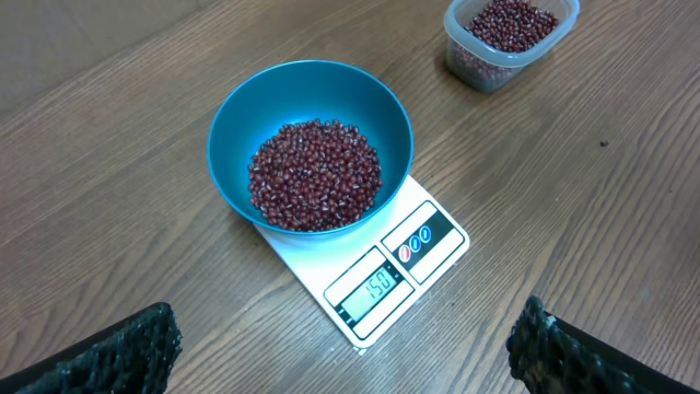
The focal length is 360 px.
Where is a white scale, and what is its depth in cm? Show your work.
Location: (368, 268)
Opposite edges: (308, 291), (425, 190)
Size in the image = √((425 − 308)² + (291 − 190)²) = 155 px
True size ≈ 15.2 cm
Depth = focal length × true size ÷ size in the image = 360 × 15.2 ÷ 155 = 35.3 cm
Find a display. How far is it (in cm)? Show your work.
Location: (373, 290)
Opposite edges: (348, 313), (389, 275)
Size in the image = √((389 − 348)² + (313 − 275)²) = 56 px
True size ≈ 5.0 cm
Depth = focal length × true size ÷ size in the image = 360 × 5.0 ÷ 56 = 32.1 cm
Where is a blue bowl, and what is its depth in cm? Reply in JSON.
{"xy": [302, 91], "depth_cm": 34.8}
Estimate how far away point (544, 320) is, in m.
0.085
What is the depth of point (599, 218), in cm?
38.0
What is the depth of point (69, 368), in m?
0.062
